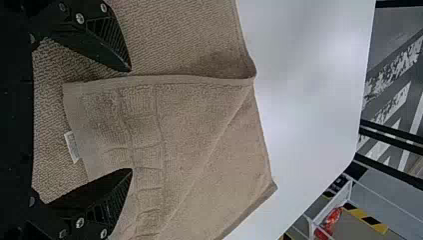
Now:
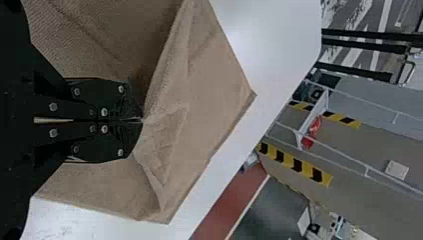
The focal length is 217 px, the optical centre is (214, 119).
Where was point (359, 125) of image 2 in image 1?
[385, 230]
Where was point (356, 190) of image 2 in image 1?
out of view
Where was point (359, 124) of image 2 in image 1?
[385, 229]
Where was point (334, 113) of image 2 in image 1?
[357, 208]
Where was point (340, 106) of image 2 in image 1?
[364, 201]
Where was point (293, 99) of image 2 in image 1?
hidden
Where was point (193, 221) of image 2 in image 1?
out of view
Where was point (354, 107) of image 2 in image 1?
[381, 207]
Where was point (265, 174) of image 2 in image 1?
out of view
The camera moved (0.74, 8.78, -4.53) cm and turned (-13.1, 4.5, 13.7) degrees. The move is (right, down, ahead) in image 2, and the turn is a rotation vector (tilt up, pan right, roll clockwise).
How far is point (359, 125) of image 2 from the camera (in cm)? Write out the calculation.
Match in image 1: (385, 230)
Lens distortion: small
With the camera's turn undone = (385, 230) rotated by (13.1, -4.5, -13.7) degrees = (363, 134)
Parallax in y = 134 - 125 = 9 px, too small to triangulate
Estimated depth ≈ 203.8 cm
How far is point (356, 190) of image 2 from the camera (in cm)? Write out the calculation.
Match in image 1: out of view, so can't triangulate
Estimated depth ≈ 174.1 cm
